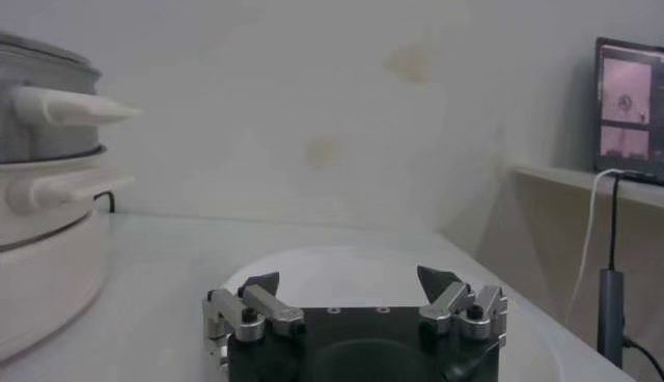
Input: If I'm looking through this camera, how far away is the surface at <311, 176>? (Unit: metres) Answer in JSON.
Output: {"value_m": 0.655}
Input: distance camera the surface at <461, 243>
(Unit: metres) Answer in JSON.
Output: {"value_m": 0.731}
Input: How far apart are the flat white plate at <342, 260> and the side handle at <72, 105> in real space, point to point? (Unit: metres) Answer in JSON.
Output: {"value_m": 0.341}
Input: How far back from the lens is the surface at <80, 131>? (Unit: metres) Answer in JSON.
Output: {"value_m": 0.270}
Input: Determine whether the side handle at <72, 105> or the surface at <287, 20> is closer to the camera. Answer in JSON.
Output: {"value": "side handle at <72, 105>"}
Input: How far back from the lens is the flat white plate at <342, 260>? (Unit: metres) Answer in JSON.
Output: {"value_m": 0.470}
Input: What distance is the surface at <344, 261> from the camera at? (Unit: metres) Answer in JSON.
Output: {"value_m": 0.470}
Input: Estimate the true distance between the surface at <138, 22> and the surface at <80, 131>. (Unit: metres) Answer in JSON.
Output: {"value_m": 0.400}
